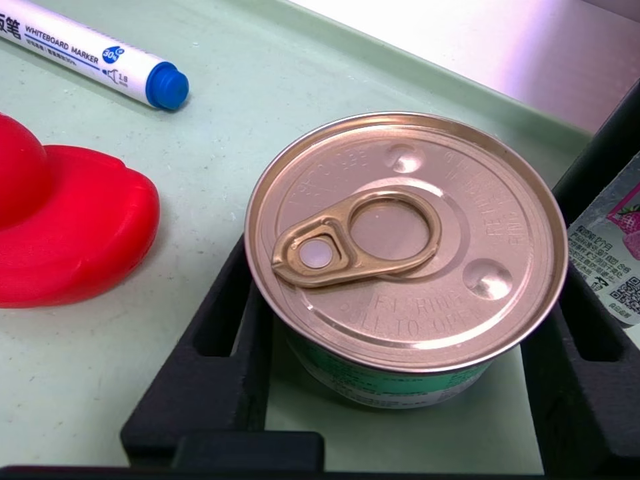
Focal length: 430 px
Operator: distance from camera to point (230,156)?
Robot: Looks like 0.161 m.
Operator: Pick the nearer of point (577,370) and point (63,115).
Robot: Point (577,370), it seems.
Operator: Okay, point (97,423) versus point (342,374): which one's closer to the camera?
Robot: Going with point (342,374).
